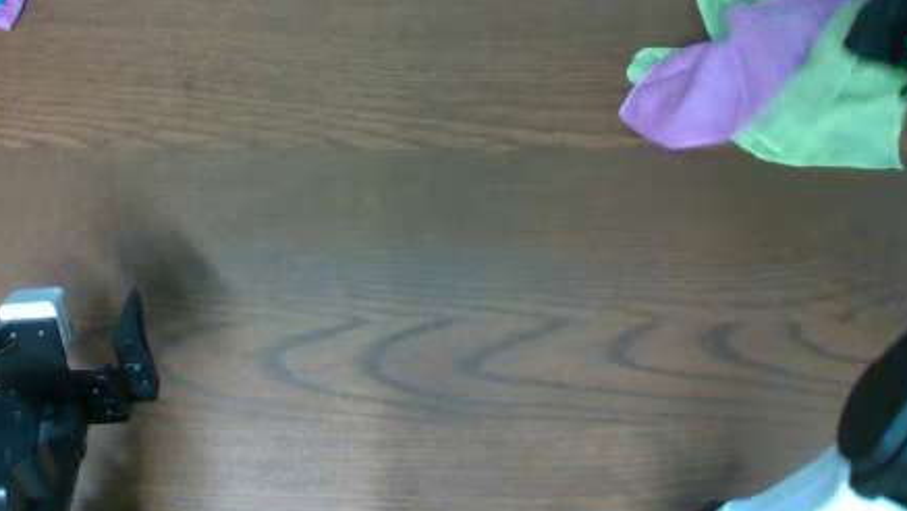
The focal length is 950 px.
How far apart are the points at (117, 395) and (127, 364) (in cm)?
2.5
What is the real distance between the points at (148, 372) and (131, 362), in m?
0.015
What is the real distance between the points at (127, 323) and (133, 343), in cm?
2.9
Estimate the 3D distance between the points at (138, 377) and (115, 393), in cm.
2.5
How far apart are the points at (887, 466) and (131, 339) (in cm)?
49.4
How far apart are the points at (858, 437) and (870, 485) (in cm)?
2.5
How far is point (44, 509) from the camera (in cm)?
63.7
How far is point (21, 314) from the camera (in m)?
0.778
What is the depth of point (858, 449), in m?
0.493
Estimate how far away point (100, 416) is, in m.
0.730
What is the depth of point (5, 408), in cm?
60.2
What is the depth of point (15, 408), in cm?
60.2
